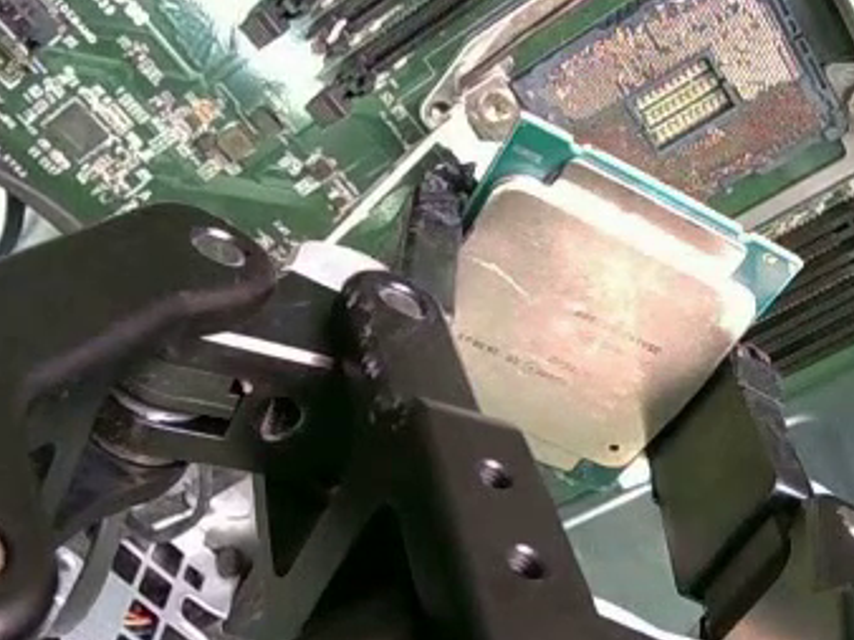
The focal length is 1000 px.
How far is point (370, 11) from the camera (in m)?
0.213
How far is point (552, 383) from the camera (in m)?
0.154
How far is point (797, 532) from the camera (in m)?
0.121
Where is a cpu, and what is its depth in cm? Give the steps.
Pixel: (625, 292)
Endpoints: (461, 246), (708, 379)
Span in the image = √((708 − 461)² + (379 − 246)²) = 281 px
True span ≈ 4.2 cm
Depth = focal length × true span / span in the image = 1000 × 4.2 / 281 = 14.9 cm
